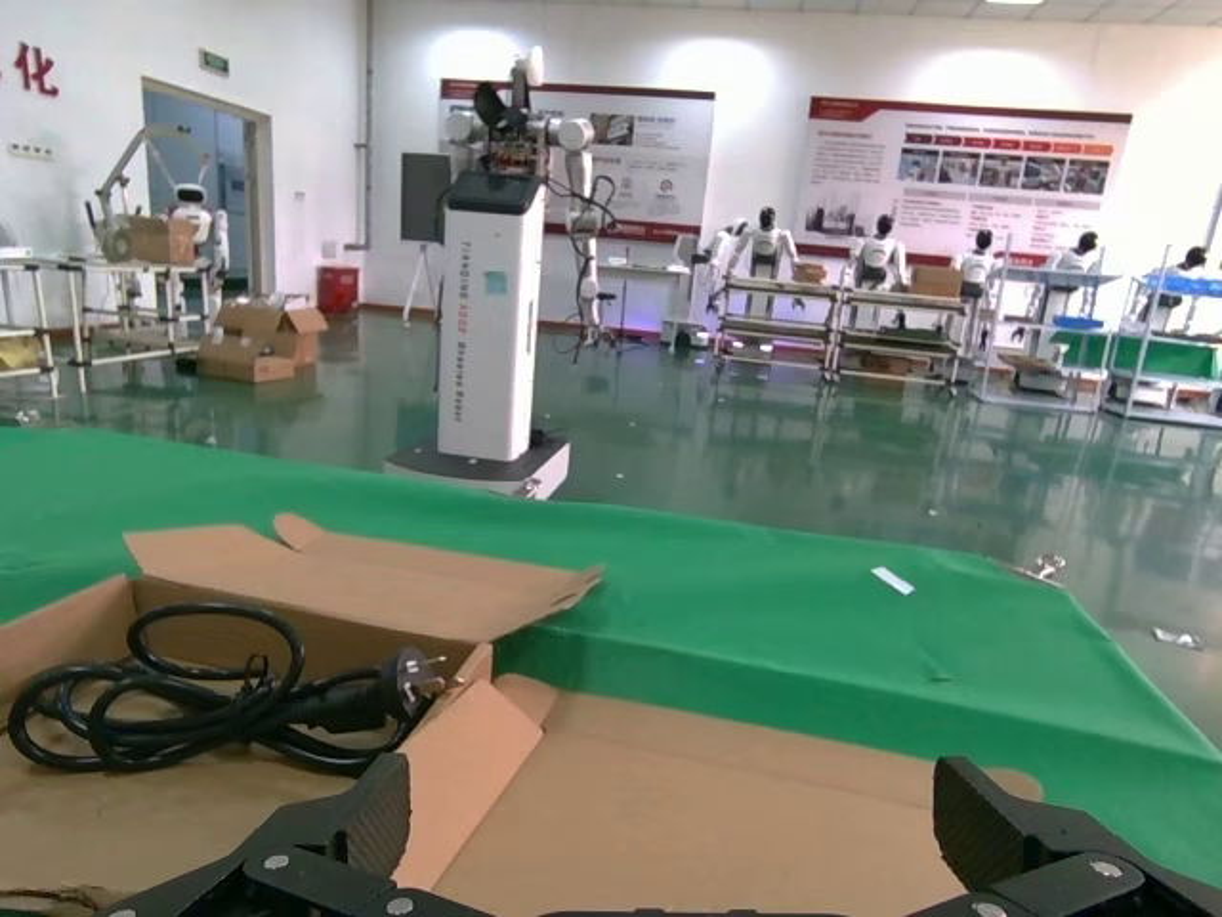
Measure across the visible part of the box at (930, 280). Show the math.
True size ≈ 36.6 cm
Opposite edges: (912, 278), (962, 284)
Apparent size = √((962 − 912)² + (284 − 278)²) = 50 px
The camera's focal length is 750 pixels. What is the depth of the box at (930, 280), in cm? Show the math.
Distance from the camera = focal length × true size / apparent size = 750 × 36.6 / 50 = 549.0 cm
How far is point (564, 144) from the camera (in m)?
2.529
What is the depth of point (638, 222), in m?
6.512
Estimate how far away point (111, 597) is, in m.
0.475
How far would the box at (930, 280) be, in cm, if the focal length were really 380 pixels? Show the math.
Distance from the camera = focal length × true size / apparent size = 380 × 36.6 / 50 = 278.2 cm
